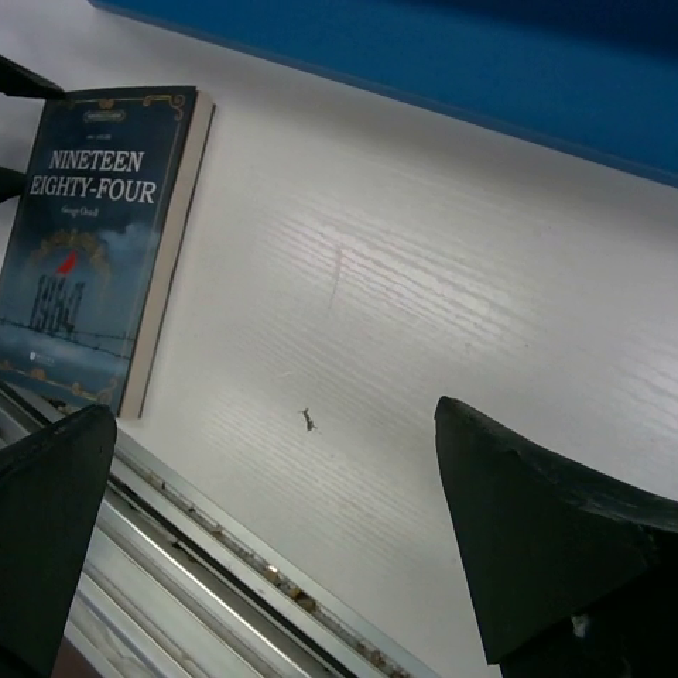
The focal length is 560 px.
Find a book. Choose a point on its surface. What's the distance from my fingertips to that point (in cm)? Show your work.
Where the fingertips would meet: pixel (272, 415), depth ≈ 14.9 cm
Book: pixel (99, 225), depth ≈ 36.1 cm
Ahead = object depth − fingertip depth = 36.1 − 14.9 = 21.2 cm
Right of the fingertips ≈ -12.0 cm
Down from the fingertips ≈ -9.6 cm
Distance = √(ahead² + right² + down²) = √(21.2² + (-12.0)² + (-9.6)²) = 26.2 cm
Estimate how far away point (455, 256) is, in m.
0.282
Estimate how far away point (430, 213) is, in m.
0.291
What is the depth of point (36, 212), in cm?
38.9
